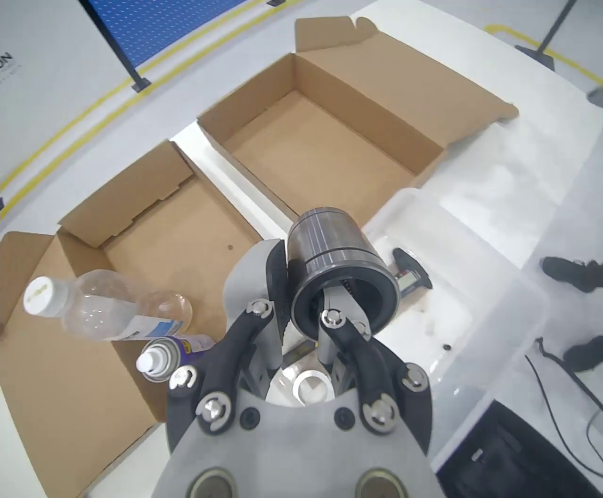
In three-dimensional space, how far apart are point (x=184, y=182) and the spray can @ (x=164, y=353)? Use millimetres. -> Roughly 295 millimetres.
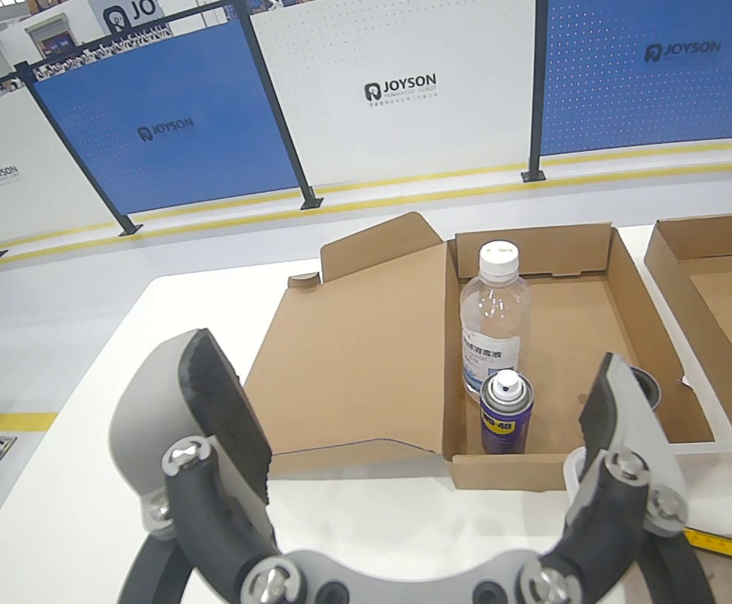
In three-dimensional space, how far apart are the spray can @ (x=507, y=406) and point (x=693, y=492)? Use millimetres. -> Roughly 191 millimetres.
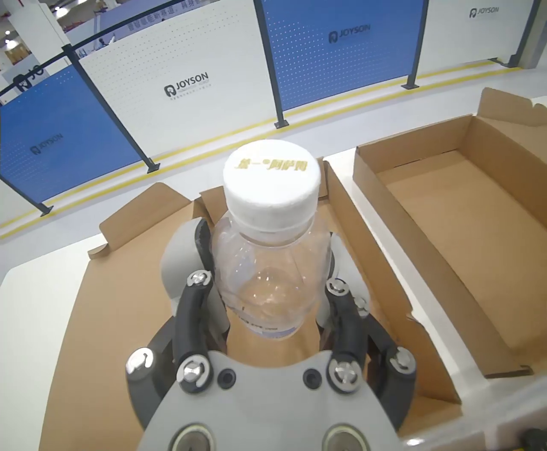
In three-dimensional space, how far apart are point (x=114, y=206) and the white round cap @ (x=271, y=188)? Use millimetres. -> Roughly 2385 millimetres.
